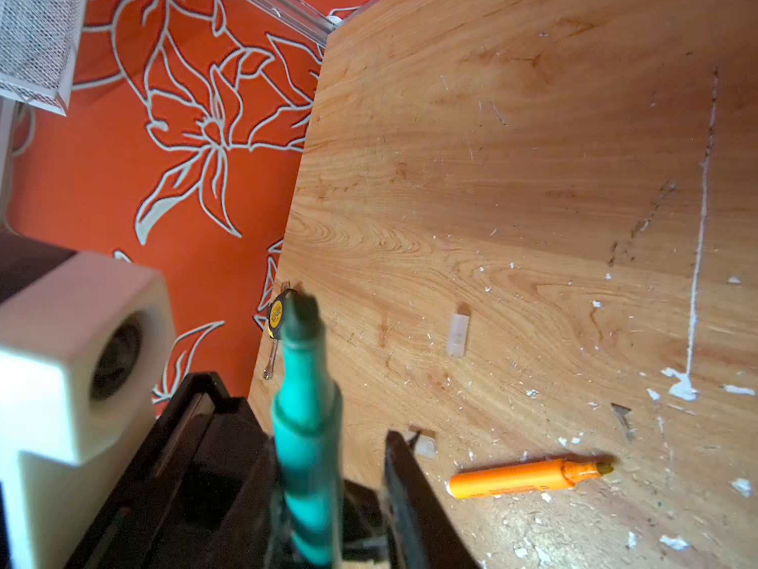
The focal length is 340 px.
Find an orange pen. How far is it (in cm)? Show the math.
Pixel: (530, 477)
Edges: (447, 485), (612, 468)
Apparent span = √((612 − 447)² + (485 − 468)²) = 166 px
True span ≈ 11.8 cm
Distance = focal length × true span / apparent span = 340 × 11.8 / 166 = 24.2 cm
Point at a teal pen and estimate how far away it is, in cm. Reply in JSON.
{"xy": [306, 436], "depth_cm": 7.0}
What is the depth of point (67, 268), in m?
0.07
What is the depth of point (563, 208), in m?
0.25
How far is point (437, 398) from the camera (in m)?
0.32
